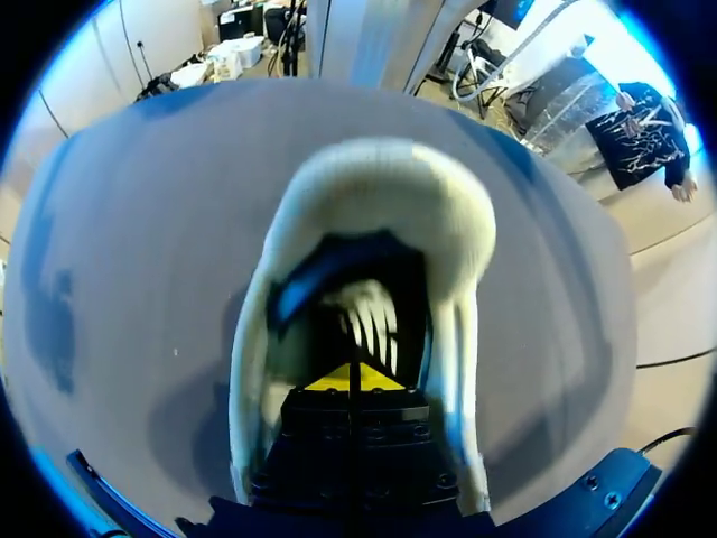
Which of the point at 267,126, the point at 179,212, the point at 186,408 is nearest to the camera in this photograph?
the point at 186,408

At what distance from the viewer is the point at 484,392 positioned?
0.149m

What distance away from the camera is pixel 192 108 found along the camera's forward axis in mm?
169

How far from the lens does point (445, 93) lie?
1.508 meters

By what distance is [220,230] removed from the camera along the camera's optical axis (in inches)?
5.70

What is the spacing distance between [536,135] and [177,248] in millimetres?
2495

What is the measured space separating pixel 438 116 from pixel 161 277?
0.316 metres

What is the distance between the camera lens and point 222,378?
122 mm

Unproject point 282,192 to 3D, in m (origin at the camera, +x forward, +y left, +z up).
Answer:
(0.160, 0.054, 0.060)

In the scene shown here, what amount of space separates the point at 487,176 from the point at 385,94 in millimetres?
148

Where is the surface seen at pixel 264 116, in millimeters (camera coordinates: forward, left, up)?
(178, 88, 152)

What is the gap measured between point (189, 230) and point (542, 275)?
0.321 meters

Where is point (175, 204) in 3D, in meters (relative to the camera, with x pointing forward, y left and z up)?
(0.142, 0.144, 0.056)

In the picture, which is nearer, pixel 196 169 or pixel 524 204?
pixel 196 169

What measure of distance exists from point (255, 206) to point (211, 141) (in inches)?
3.77

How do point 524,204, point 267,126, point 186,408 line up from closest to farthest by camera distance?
point 186,408, point 267,126, point 524,204

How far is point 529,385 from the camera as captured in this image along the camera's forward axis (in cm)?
15.7

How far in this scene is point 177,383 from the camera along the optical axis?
11.3 cm

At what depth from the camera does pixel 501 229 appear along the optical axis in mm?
191

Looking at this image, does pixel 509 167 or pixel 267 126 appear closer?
pixel 267 126

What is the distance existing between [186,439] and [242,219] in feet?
0.546

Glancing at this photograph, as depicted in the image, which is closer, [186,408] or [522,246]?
[186,408]

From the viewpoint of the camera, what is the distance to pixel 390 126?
199 millimetres
